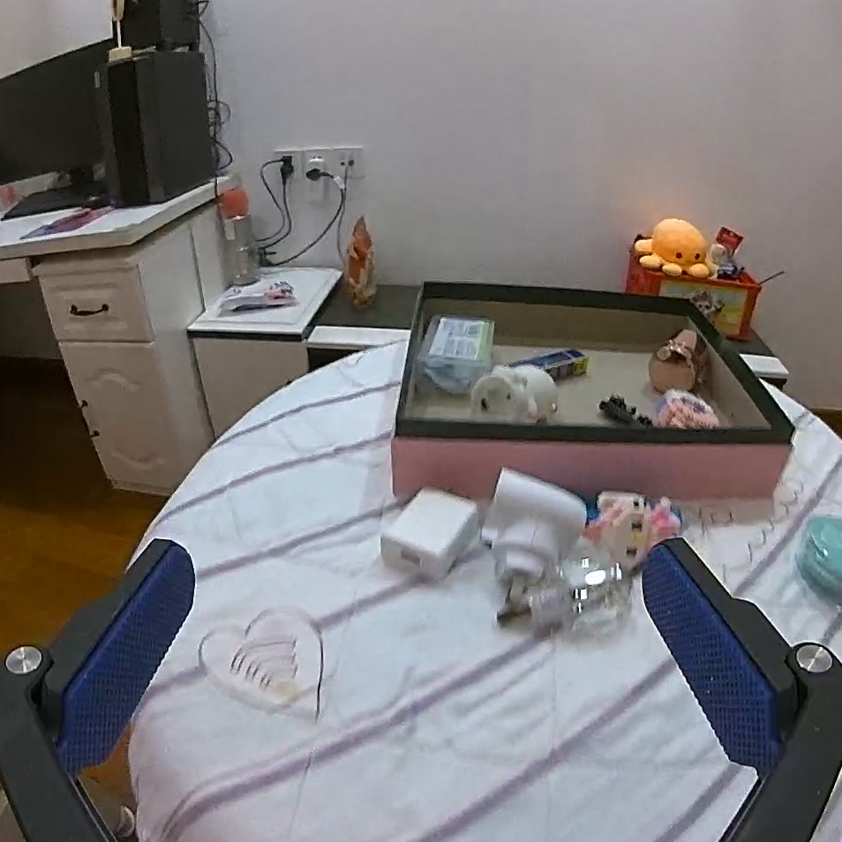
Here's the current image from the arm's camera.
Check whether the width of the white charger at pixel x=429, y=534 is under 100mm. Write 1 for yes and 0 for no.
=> 1
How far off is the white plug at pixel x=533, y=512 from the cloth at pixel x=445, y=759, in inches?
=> 5.5in
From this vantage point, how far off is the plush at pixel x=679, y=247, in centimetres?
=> 117.6cm
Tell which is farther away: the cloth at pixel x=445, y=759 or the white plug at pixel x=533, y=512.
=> the white plug
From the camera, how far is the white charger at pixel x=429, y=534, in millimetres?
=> 299mm
